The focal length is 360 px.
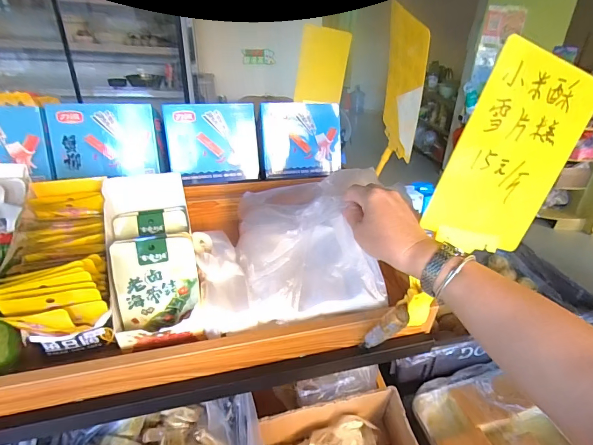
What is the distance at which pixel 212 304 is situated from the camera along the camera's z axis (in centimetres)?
46.0

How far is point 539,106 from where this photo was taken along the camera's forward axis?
35.5 centimetres

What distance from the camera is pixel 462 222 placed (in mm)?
398

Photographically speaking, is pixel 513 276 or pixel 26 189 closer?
pixel 26 189

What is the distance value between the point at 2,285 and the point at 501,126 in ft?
1.740

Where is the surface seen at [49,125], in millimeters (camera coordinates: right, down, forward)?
(-419, -167, 658)

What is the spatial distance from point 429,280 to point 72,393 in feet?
1.367

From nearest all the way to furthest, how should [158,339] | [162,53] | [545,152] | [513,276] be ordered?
[545,152], [158,339], [513,276], [162,53]

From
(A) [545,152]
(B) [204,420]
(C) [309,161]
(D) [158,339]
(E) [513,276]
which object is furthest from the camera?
(E) [513,276]

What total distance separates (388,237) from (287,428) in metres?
0.478

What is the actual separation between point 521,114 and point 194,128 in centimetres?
55.2

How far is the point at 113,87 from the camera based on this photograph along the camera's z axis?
2.325 meters

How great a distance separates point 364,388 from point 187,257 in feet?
1.515

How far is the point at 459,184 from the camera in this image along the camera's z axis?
380 mm

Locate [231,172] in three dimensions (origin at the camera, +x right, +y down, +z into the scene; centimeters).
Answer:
(-12.6, -10.0, 73.1)

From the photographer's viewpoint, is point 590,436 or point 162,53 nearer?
point 590,436

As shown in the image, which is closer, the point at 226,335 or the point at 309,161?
the point at 226,335

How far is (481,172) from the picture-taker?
377 millimetres

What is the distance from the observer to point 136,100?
2433mm

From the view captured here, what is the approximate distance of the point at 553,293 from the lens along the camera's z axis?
3.171 feet

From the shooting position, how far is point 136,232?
1.696ft

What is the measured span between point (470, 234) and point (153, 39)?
8.103ft

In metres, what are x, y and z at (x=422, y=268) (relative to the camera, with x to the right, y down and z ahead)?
(0.123, 0.045, 0.340)
